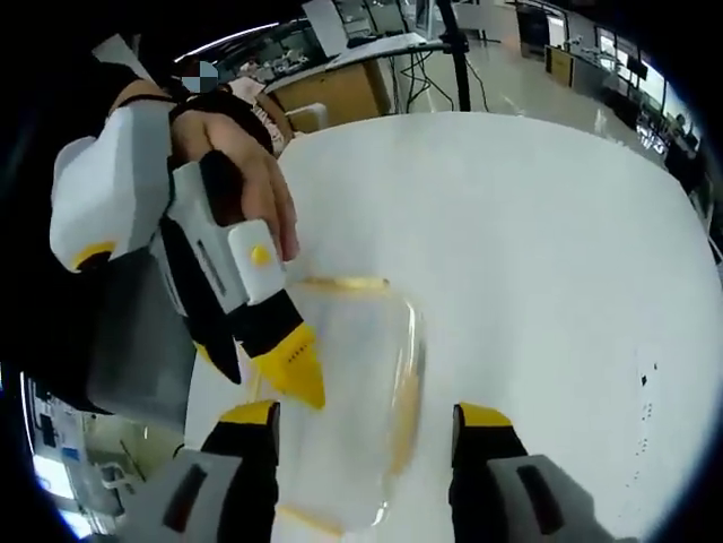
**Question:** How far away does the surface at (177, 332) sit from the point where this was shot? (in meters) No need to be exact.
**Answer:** That's 0.27 m.

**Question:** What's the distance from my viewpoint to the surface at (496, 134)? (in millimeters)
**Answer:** 299 mm from the camera.

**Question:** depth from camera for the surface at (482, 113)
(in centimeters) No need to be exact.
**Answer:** Somewhere near 34 cm.

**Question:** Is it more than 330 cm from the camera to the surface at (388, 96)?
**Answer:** no

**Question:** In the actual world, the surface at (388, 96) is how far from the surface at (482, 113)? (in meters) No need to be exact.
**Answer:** Roughly 2.02 m.

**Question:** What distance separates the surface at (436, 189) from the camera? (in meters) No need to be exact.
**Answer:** Looks like 0.27 m.

